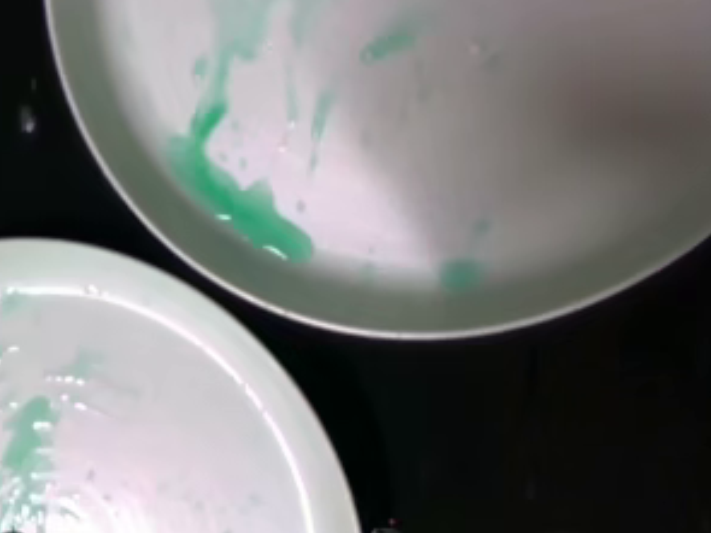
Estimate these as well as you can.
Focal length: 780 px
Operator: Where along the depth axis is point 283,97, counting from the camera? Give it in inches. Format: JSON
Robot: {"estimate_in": 8.2}
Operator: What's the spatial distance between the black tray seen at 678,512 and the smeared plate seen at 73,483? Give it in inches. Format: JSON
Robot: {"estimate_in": 6.3}
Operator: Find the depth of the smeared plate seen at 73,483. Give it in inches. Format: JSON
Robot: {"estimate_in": 8.5}
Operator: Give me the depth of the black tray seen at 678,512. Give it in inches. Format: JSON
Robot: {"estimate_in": 8.3}
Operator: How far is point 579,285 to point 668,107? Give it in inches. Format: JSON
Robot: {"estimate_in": 1.8}
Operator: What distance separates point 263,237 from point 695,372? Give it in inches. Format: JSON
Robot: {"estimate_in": 4.4}
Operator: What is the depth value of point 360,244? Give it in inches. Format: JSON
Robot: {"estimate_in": 8.3}
